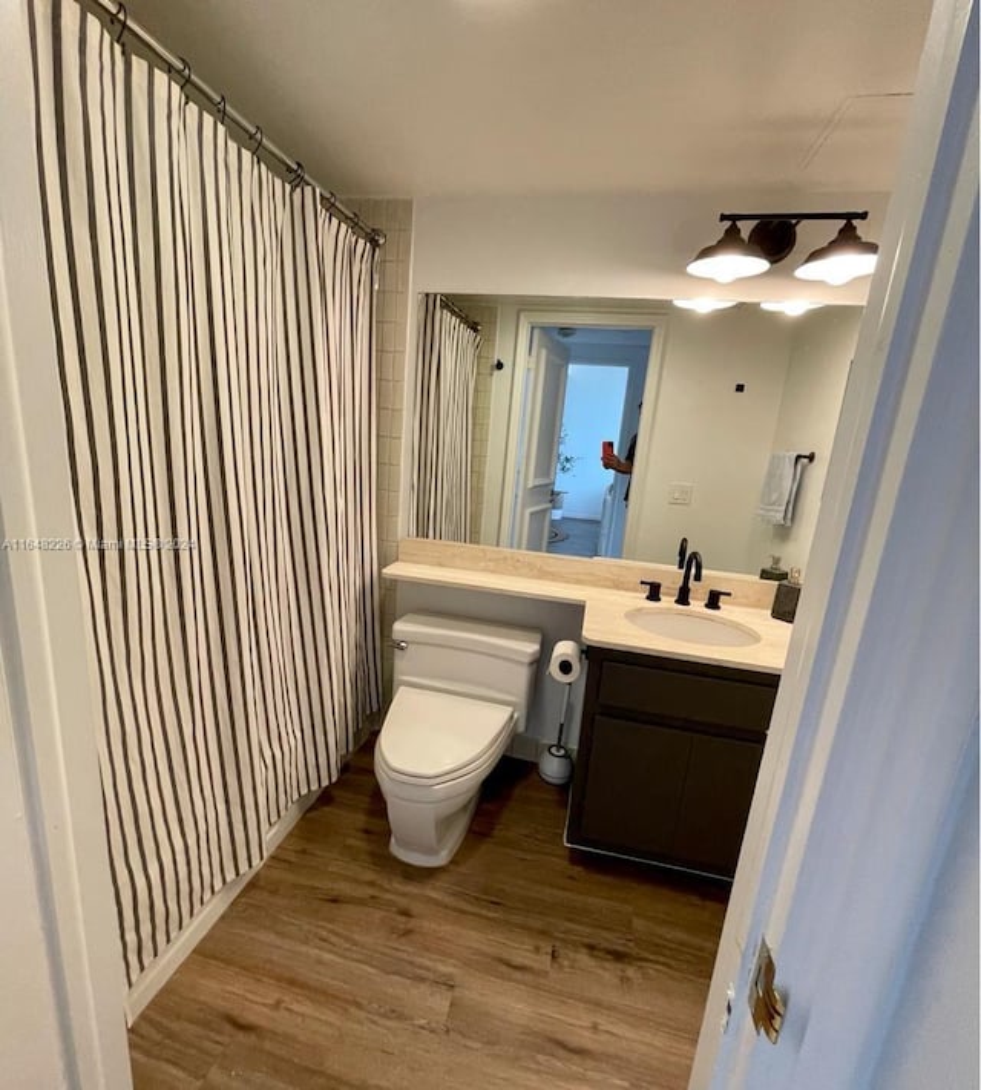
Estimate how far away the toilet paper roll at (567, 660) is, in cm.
182.9
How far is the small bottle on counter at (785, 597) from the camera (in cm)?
183.4
